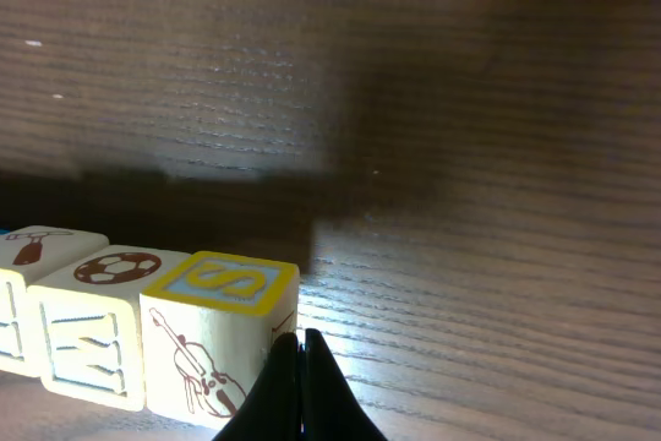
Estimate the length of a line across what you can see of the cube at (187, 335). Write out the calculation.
Actual span ≈ 2.9 cm
Endpoints: (142, 329), (269, 348)
Span in the image = √((269 - 142)² + (348 - 329)²) = 128 px
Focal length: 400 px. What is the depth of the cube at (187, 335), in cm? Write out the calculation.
Depth = focal length · actual span / span in the image = 400 · 2.9 / 128 = 9.1 cm
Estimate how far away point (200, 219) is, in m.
0.132
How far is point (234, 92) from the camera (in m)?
0.121
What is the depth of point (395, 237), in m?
0.124
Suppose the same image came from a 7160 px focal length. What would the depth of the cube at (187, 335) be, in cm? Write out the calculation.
Depth = focal length · actual span / span in the image = 7160 · 2.9 / 128 = 162.2 cm
